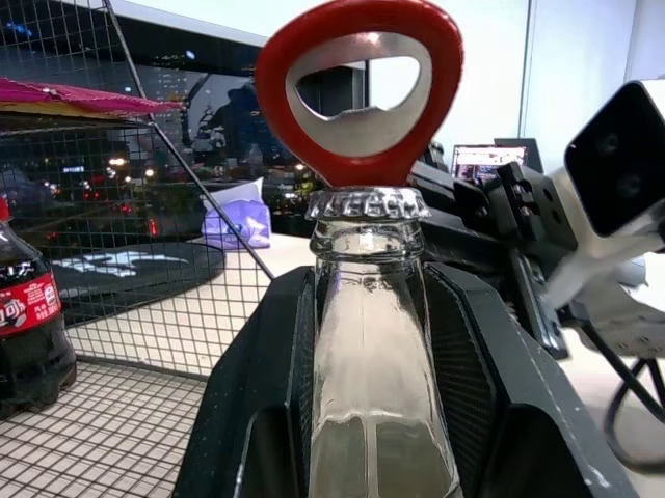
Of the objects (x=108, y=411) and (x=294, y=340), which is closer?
(x=294, y=340)

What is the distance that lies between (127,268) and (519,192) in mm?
504

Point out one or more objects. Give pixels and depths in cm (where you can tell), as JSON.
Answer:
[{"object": "metal cap", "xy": [365, 202], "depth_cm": 7.9}, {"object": "ring", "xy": [358, 94]}]

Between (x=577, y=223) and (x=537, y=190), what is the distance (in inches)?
0.90

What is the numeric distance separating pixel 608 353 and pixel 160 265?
0.50 meters

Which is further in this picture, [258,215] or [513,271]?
[258,215]

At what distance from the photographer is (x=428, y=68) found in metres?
0.07

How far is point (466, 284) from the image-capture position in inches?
3.25

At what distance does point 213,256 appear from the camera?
0.62m

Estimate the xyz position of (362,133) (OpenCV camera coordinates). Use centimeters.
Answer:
(0.5, -2.3, 8.2)

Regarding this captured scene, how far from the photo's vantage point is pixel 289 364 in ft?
0.20

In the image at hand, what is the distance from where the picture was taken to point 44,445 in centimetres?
26.5

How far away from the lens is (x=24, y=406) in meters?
0.30

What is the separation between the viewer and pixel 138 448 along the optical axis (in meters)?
0.26

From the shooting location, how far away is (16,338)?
277 millimetres

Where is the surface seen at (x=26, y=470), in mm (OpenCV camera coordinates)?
(-185, 133, 243)

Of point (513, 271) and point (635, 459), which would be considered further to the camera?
point (635, 459)

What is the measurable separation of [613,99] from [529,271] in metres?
0.06
